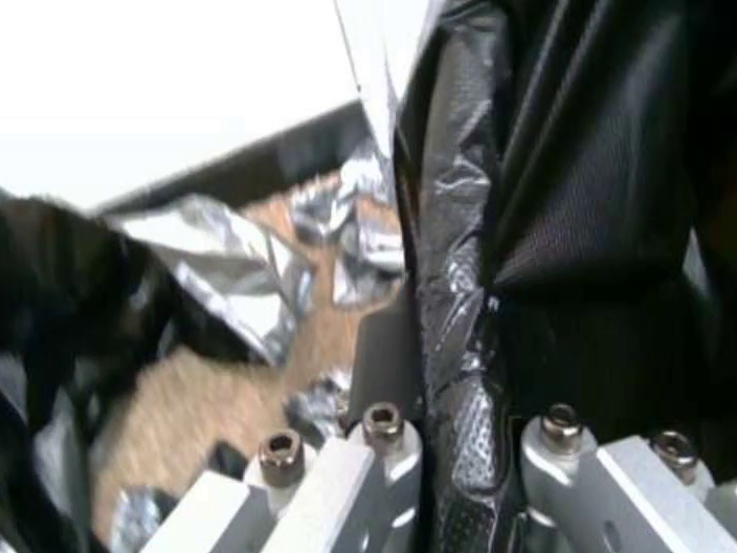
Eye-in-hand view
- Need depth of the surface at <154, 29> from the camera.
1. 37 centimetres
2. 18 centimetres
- 1. 37 centimetres
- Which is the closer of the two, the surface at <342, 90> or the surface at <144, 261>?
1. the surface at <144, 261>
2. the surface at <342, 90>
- 1. the surface at <144, 261>
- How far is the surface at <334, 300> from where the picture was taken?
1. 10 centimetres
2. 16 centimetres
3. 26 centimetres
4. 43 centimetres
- 4. 43 centimetres
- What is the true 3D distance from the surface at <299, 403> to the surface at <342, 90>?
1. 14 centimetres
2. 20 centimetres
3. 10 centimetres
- 2. 20 centimetres
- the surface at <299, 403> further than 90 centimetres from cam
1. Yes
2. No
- 2. No
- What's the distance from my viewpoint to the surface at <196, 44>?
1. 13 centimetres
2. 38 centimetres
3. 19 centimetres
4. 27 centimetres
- 2. 38 centimetres
